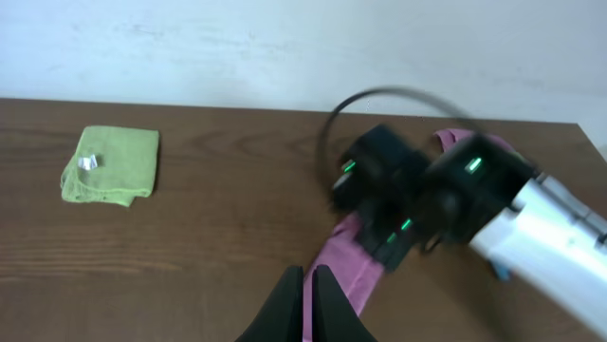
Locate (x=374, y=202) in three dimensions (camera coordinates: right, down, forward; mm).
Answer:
(83, 38, 373)

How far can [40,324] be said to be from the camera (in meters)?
0.421

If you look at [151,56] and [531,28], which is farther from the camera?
[531,28]

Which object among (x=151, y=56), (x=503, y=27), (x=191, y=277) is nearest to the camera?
(x=191, y=277)

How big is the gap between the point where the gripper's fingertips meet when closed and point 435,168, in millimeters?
197

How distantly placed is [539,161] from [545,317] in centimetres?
41.3

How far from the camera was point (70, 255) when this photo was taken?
1.553 feet

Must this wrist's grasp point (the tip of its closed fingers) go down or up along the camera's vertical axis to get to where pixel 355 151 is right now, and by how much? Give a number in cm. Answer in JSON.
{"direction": "up", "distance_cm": 5.5}

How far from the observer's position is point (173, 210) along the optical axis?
0.543 meters

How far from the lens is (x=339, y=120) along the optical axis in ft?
2.427

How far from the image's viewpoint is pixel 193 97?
67.4 centimetres

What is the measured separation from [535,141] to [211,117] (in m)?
0.858

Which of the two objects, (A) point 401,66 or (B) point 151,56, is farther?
(A) point 401,66

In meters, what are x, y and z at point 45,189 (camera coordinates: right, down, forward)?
(-0.442, 0.030, 0.518)

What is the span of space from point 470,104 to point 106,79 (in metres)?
0.852

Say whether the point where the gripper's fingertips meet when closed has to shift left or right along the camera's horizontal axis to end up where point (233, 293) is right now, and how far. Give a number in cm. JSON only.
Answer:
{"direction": "left", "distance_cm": 11.4}

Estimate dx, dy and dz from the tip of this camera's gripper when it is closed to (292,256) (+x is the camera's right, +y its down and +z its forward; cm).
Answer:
(-2.2, 11.6, 44.6)

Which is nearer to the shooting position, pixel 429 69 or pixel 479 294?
pixel 479 294

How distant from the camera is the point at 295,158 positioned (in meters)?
0.656

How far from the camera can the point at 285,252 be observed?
21.39 inches

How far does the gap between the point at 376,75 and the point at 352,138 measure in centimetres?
14.9

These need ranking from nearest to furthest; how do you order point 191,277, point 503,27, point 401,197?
point 401,197 < point 191,277 < point 503,27

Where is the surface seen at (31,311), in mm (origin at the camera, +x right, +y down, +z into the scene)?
(-384, 195, 427)

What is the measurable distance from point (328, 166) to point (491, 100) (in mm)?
491

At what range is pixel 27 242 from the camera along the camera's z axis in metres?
0.470

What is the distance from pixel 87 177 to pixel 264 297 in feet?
1.160

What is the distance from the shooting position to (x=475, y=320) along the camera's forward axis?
1.788ft
